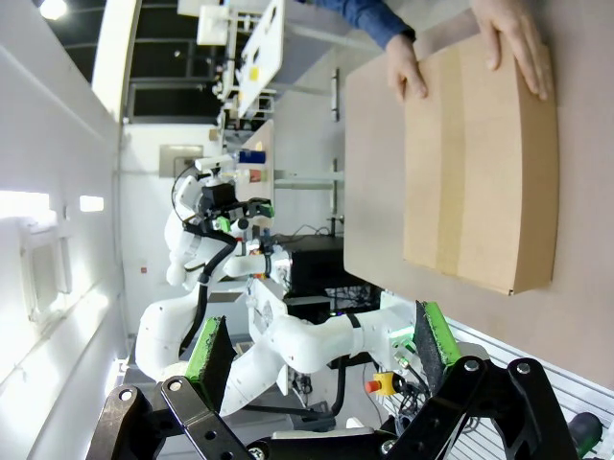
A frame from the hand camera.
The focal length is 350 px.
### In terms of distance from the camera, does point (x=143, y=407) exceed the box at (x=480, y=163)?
No.

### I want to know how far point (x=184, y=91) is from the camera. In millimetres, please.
5339 millimetres.

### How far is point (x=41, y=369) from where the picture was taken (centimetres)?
180.5 centimetres.

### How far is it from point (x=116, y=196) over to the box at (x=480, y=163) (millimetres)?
5574 millimetres.

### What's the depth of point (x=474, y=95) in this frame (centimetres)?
41.9 centimetres.

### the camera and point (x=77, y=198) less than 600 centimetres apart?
Yes.

